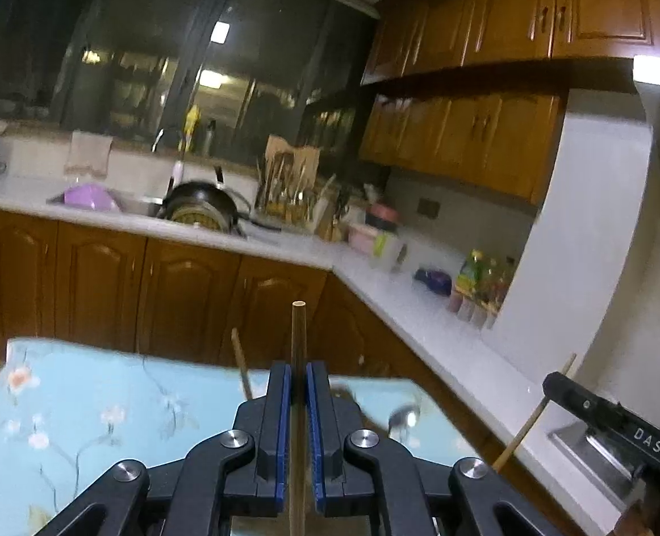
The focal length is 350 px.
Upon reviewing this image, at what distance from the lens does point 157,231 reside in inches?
41.71

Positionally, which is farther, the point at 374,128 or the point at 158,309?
the point at 374,128

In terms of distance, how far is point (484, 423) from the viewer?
60.7 centimetres

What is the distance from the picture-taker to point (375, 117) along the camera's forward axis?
5.925 feet

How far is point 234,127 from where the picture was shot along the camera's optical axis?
168.8cm

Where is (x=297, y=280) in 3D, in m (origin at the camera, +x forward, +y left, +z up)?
(1.326, 0.123, -0.048)

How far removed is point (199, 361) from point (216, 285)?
0.336 m

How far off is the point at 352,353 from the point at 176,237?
0.700m

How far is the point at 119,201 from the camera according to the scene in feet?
4.322

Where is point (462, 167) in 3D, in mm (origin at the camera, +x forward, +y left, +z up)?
(1167, -483, 363)

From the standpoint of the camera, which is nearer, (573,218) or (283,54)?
(573,218)

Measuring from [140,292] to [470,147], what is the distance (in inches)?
50.60

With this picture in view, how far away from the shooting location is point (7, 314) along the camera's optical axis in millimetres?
911

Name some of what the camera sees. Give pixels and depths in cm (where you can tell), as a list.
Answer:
- black wok (204, 198): 121.5 cm
- dark wooden chopstick (297, 336)
- light blue floral cloth (94, 433): 32.5 cm
- metal spoon (403, 419): 59.1 cm
- utensil rack (290, 183): 155.6 cm

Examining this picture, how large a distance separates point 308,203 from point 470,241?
75.6 centimetres

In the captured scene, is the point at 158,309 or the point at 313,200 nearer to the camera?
the point at 158,309

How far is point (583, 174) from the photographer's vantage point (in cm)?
77.9

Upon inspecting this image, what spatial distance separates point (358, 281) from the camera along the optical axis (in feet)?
3.969
